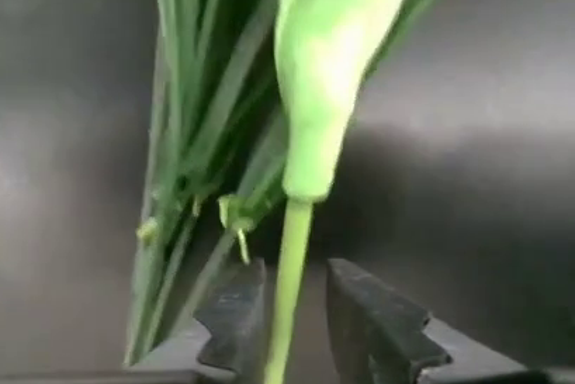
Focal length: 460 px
which direction should the robot hand go, and how much, to face the stem at <298, 214> straight on
Left 0.1 inches / up 0.8 inches.

